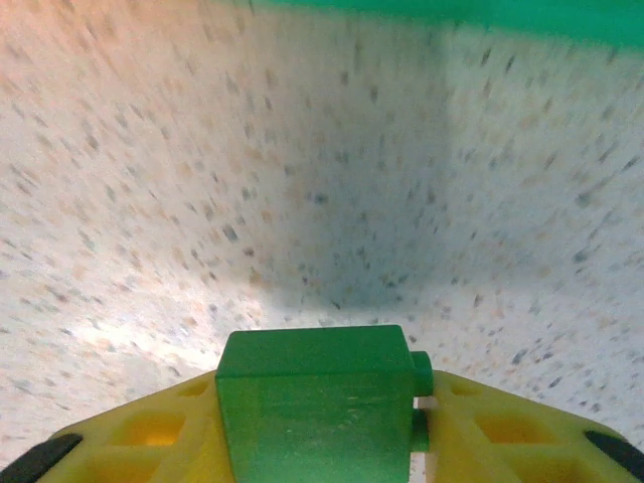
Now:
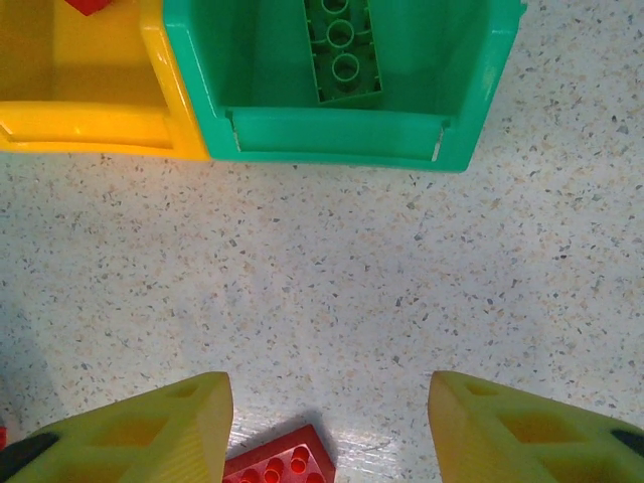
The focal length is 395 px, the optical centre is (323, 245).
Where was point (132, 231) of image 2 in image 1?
[17, 191]
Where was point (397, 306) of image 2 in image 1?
[515, 364]
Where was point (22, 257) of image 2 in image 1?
out of view
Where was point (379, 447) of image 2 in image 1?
out of view
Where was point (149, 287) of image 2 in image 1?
[62, 298]
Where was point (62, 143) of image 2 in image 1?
out of view
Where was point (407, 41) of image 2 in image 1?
out of view
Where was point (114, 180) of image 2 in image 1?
out of view
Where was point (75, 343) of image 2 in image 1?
out of view
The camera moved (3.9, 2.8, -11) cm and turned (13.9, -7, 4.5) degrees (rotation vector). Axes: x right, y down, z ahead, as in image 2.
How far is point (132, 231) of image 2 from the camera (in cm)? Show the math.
Match in image 1: (17, 191)
Lens distortion: small
With the camera's turn undone = (17, 191) rotated by (-13.9, 7, -4.5) degrees = (88, 308)
Disparity in y = 308 - 231 = 77 px
Pixels from centre = 308 - 245 = 63 px
Depth = (focal length · move down - pixels from centre · move ahead) / disparity = (395 · 2.8 - 63 · (-11)) / 77 = (1106 - (-693)) / 77 = 1799 / 77 = 23.4 cm
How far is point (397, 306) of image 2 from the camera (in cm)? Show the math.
Match in image 1: (515, 364)
Lens distortion: small
With the camera's turn undone = (515, 364) rotated by (-13.9, 7, -4.5) degrees = (621, 472)
Disparity in x = 621 - 397 = 224 px
Pixels from centre = 621 - 323 = 298 px
Depth = (focal length · move right - pixels from centre · move ahead) / disparity = (395 · 3.9 - 298 · (-11)) / 224 = (1540.5 - (-3278)) / 224 = 4818.5 / 224 = 21.5 cm
